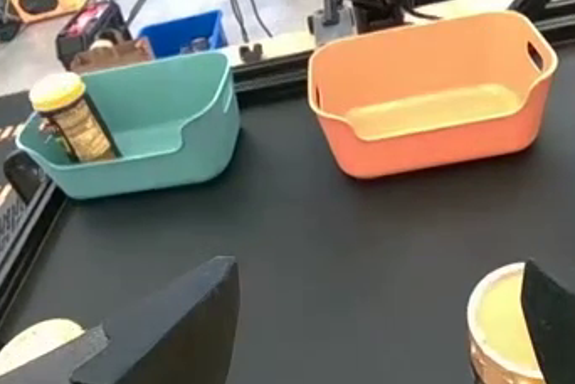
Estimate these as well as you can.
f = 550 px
[request] Sorting detections by x ascending, would the teal tray at (x=163, y=98) come before or after an object sitting exactly at the image centre?
A: after
B: before
[reply] B
[request] Cutting a taut straight cable from the camera to each object, which object, the yellow-lidded jar at (x=63, y=103) or the tan-lidded jar at (x=503, y=354), gets the shorter cable?
A: the yellow-lidded jar
B: the tan-lidded jar
[reply] B
[request] With the camera turned upside down around its lens axis, which side of the tan-lidded jar at (x=503, y=354) would the yellow-lidded jar at (x=63, y=103) be on, left or right?
A: left
B: right
[reply] B
[request] If the photo were cut along a vertical line running between the yellow-lidded jar at (x=63, y=103) and the tan-lidded jar at (x=503, y=354), which piece would hold the yellow-lidded jar at (x=63, y=103), the left or right one?
A: left
B: right
[reply] A
[request] If you cut the photo in half but wanted to keep the teal tray at (x=163, y=98), which half would you throw away, left or right?
A: right
B: left
[reply] A
[request] Suppose a depth sensor read the yellow-lidded jar at (x=63, y=103) as exactly as far away as the tan-lidded jar at (x=503, y=354), and the reading for the tan-lidded jar at (x=503, y=354) was accurate. Was the reading for the yellow-lidded jar at (x=63, y=103) too low or too high?
A: too high
B: too low
[reply] B
